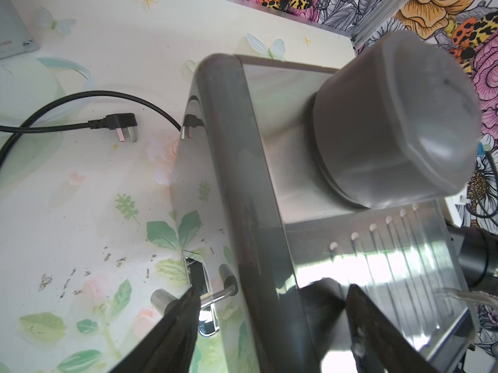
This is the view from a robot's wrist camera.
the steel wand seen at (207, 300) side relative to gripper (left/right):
left
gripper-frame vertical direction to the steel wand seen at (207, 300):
down
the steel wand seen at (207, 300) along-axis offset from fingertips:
2.3 centimeters
